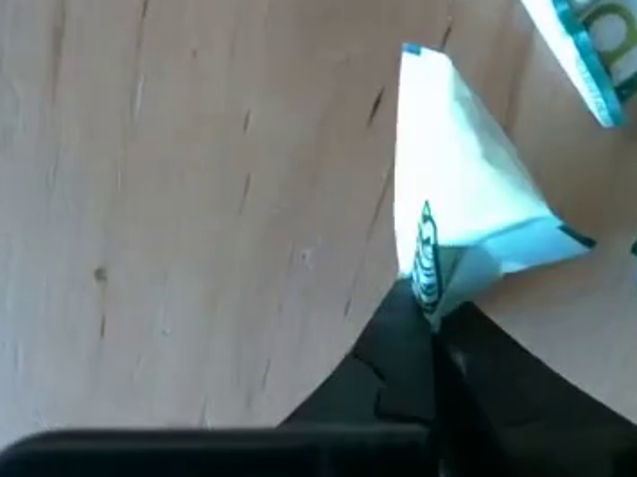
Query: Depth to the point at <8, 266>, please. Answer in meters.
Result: 0.115 m.
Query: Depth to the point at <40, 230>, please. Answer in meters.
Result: 0.112 m.
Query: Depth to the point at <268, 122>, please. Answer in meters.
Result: 0.100 m.
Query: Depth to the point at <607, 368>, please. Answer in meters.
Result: 0.106 m.
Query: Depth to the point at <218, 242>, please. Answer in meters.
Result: 0.108 m.
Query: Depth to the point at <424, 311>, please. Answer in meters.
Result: 0.091 m.
